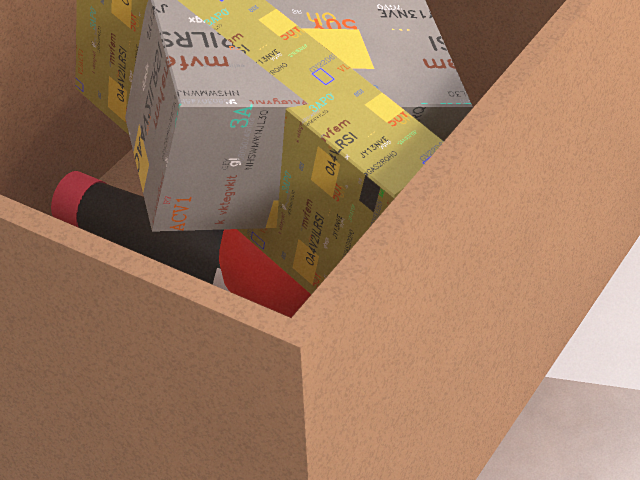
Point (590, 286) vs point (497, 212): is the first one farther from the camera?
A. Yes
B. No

A

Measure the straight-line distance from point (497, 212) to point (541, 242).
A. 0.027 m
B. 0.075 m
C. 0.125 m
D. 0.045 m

B

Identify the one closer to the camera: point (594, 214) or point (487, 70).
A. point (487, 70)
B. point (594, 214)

B

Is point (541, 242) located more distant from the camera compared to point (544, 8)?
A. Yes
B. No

B

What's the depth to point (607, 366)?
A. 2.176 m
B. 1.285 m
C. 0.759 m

C

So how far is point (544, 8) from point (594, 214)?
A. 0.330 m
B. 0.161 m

B

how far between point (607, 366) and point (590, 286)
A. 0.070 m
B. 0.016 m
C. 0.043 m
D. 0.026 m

C

